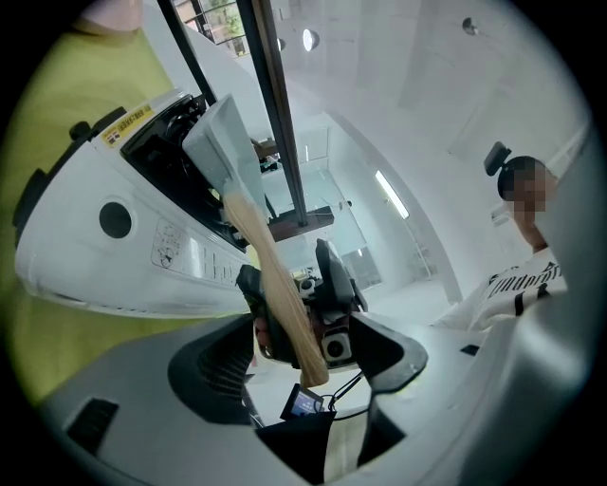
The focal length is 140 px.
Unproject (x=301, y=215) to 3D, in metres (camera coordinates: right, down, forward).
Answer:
(-0.018, -0.212, 1.130)

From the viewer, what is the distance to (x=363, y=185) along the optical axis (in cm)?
368.2

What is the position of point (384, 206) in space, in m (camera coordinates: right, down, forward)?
(2.075, -0.919, 3.302)

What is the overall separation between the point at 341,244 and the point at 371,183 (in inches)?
76.28

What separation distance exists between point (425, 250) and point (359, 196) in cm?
212.9

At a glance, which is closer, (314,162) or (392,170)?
(392,170)

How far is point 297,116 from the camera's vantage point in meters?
2.349

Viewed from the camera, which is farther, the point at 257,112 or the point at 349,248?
the point at 349,248

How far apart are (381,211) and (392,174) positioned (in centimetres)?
215.5

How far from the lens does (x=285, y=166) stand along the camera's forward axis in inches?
25.60

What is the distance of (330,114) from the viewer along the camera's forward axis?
214.2 cm

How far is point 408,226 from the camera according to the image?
2.495 m

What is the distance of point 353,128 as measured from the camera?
5.767 feet

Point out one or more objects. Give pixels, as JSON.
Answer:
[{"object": "handle", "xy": [276, 284]}, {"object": "person", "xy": [531, 276]}]

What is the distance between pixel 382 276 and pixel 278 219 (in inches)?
111.60

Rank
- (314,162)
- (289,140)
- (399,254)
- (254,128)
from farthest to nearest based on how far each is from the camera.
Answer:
(314,162) → (399,254) → (254,128) → (289,140)

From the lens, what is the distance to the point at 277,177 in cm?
399.0

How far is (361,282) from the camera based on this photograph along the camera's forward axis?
301.4 centimetres
